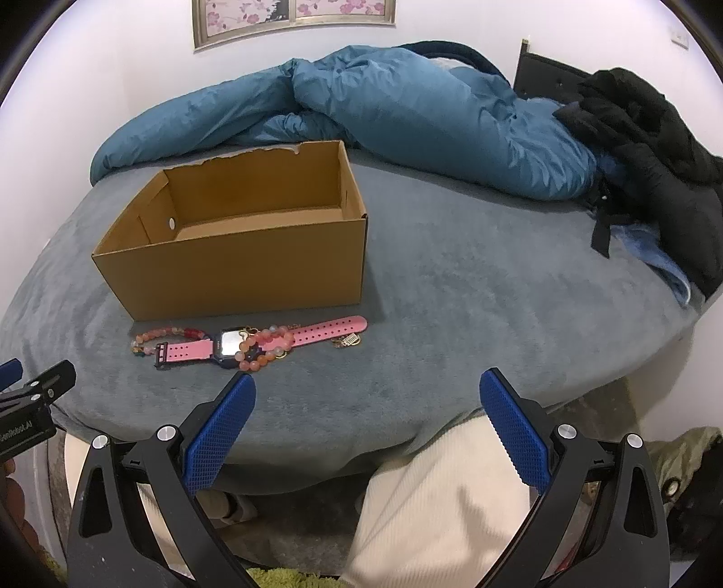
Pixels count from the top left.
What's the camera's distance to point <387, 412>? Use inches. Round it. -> 9 in
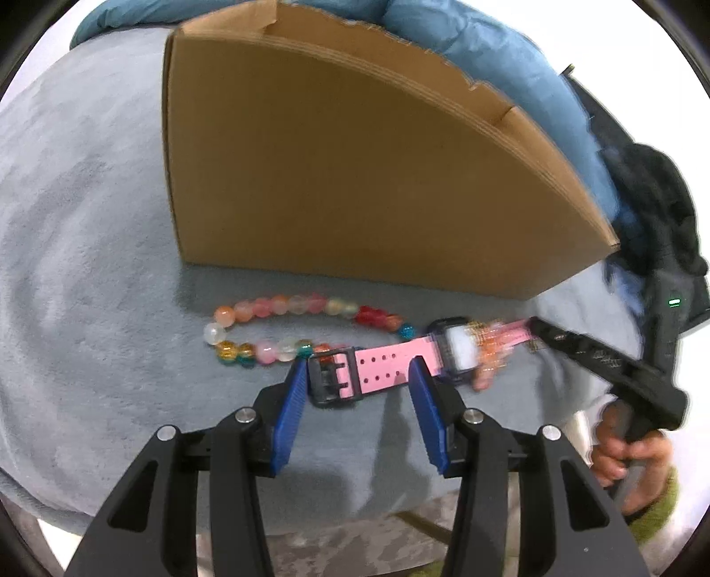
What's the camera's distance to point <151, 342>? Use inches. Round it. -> 4 in
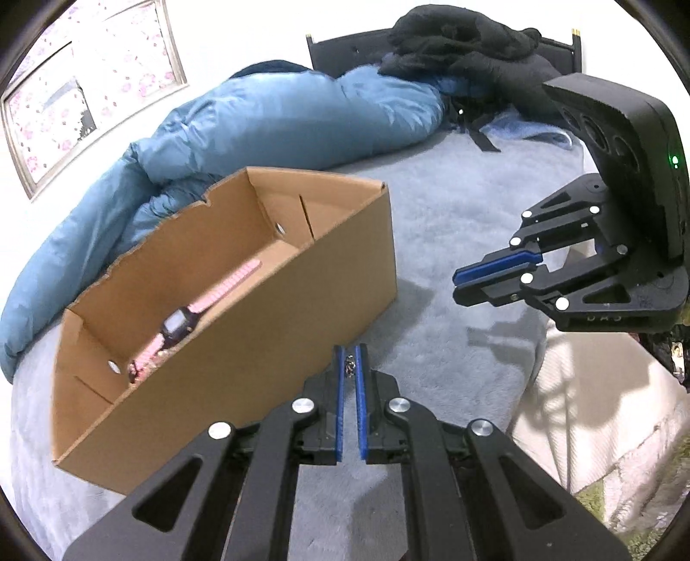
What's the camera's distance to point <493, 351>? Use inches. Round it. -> 7 in
